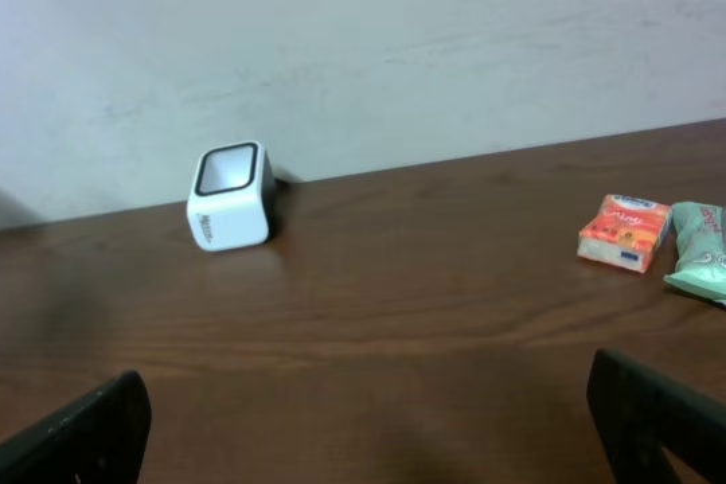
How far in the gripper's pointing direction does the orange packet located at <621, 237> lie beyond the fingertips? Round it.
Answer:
10in
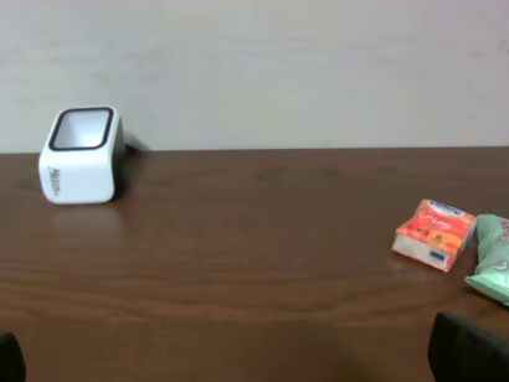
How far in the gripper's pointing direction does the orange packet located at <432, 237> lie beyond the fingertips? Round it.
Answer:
10in
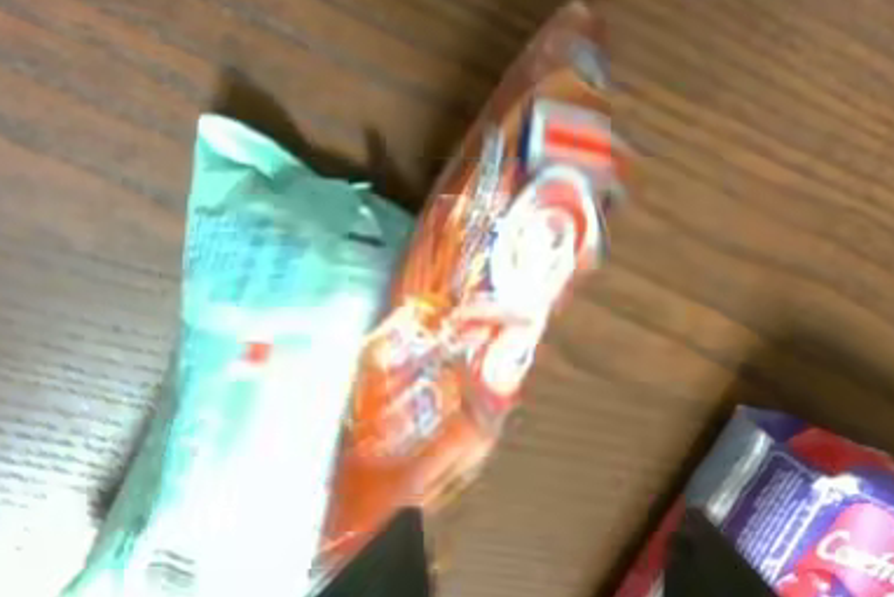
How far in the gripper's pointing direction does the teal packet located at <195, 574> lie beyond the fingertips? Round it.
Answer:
2in
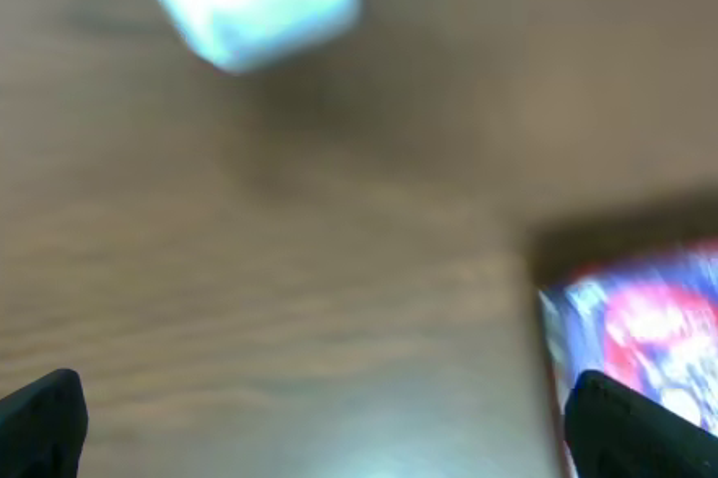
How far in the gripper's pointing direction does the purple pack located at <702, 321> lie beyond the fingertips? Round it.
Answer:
4in
